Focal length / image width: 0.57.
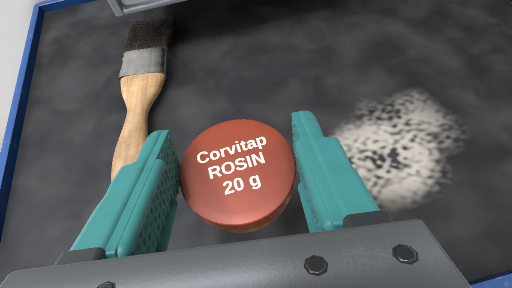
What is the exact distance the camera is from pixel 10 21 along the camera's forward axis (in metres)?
0.424

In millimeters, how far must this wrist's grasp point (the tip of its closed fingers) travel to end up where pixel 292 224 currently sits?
112

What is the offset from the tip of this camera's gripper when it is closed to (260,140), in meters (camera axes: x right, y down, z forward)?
(0.013, -0.002, 0.003)

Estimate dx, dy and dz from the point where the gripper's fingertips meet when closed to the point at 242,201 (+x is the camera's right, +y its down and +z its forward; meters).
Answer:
(0.005, 0.027, -0.013)

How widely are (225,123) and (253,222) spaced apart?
0.190 feet

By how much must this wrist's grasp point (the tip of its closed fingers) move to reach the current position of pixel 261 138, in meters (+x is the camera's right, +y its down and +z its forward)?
(0.014, -0.003, 0.004)

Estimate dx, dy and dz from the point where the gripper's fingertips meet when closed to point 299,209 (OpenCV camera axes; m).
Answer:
(0.047, 0.053, 0.088)

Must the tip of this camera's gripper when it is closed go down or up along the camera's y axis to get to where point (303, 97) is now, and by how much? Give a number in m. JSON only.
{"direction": "up", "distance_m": 0.047}

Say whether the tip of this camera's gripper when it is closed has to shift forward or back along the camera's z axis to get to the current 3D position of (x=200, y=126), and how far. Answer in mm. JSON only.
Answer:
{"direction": "forward", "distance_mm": 138}

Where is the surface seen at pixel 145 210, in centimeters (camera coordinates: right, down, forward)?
(-3.7, 2.2, 9.9)

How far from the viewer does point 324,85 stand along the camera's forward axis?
0.995ft

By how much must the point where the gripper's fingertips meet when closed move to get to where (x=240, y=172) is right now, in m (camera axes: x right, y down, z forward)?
(0.003, 0.014, -0.005)

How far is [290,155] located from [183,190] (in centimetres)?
5.6

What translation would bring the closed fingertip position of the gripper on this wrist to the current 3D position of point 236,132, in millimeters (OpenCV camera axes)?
(0, -7, 7)

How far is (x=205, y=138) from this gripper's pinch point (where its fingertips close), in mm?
18

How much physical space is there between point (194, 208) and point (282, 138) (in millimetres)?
57

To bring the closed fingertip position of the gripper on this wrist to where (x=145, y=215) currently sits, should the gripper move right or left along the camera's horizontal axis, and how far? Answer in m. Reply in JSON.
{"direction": "left", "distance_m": 0.026}

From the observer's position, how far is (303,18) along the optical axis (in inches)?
14.06

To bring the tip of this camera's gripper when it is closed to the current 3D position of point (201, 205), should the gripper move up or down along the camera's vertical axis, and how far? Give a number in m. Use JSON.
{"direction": "down", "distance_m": 0.029}

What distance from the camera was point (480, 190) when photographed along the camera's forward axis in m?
0.236
